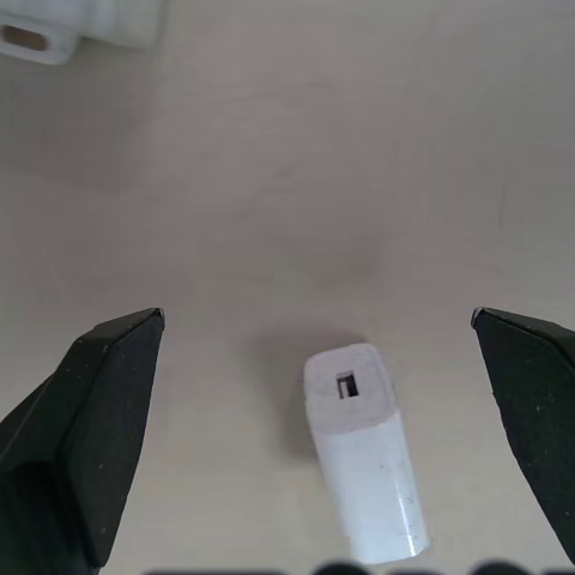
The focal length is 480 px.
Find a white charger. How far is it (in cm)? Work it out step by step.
Position in the image: (363, 460)
Edges: (322, 467), (406, 443)
Apparent size = sqrt((406 - 322)^2 + (467 - 443)^2) = 87 px
Actual size: about 2.3 cm
Depth = focal length * actual size / apparent size = 480 * 2.3 / 87 = 12.7 cm
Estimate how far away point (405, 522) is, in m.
0.131
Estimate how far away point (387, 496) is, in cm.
12.7
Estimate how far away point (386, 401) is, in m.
0.122
